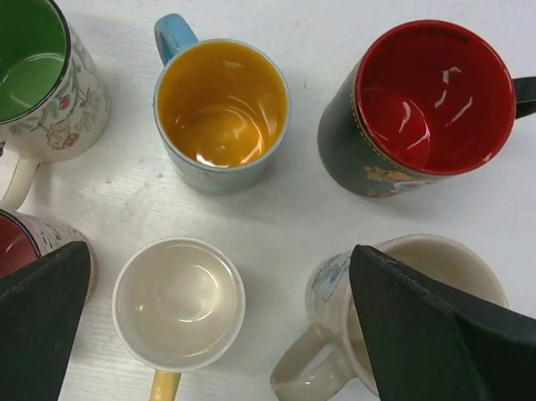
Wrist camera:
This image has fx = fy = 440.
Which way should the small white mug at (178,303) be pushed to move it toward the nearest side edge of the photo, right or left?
left
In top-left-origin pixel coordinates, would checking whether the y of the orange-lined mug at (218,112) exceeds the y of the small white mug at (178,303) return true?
no
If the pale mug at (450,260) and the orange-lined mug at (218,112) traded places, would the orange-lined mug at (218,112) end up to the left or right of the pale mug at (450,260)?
right
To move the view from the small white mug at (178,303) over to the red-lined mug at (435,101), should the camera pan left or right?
right
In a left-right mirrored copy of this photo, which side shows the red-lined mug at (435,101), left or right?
left
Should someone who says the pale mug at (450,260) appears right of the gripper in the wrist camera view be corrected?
no
